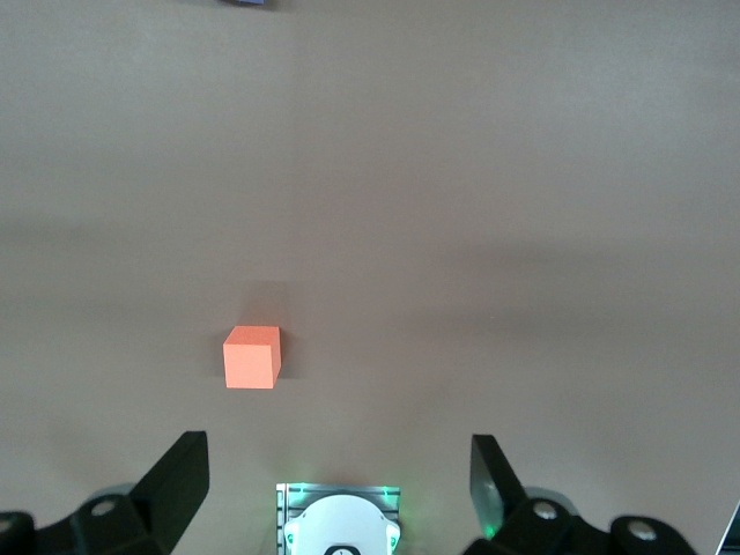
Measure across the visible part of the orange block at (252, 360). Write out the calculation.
True size ≈ 8.1 cm
Edge pixels: (252, 326), (252, 387)
Apparent size = 387 - 326 = 61 px
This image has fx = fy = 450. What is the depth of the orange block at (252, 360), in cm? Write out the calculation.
Depth = focal length * true size / apparent size = 450 * 8.1 / 61 = 59.8 cm
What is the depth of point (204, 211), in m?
0.563
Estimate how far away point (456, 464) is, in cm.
70.1
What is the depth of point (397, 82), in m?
0.521
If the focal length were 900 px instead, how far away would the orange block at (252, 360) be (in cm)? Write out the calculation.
Depth = focal length * true size / apparent size = 900 * 8.1 / 61 = 119.5 cm
